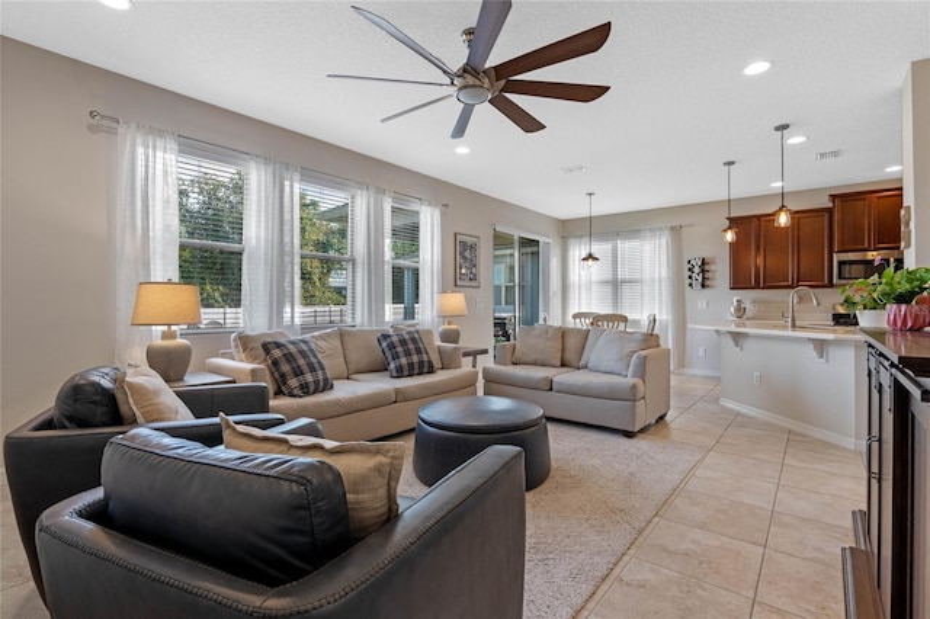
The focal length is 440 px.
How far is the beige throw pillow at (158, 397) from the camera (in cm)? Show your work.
Endpoints: (121, 416), (194, 416)
Real size ≈ 28.9 cm
Size in the image = 194 - 121 = 73 px
Distance from the camera = focal length * real size / size in the image = 440 * 28.9 / 73 = 174.2 cm
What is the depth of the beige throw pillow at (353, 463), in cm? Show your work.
Endpoints: (222, 441), (402, 470)
Real size ≈ 38.2 cm
Size in the image = sqrt((402 - 222)^2 + (470 - 441)^2) = 182 px
Distance from the camera = focal length * real size / size in the image = 440 * 38.2 / 182 = 92.4 cm
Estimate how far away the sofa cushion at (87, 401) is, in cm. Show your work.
Endpoints: (52, 418), (122, 418)
Real size ≈ 25.3 cm
Size in the image = 122 - 52 = 70 px
Distance from the camera = focal length * real size / size in the image = 440 * 25.3 / 70 = 159.0 cm
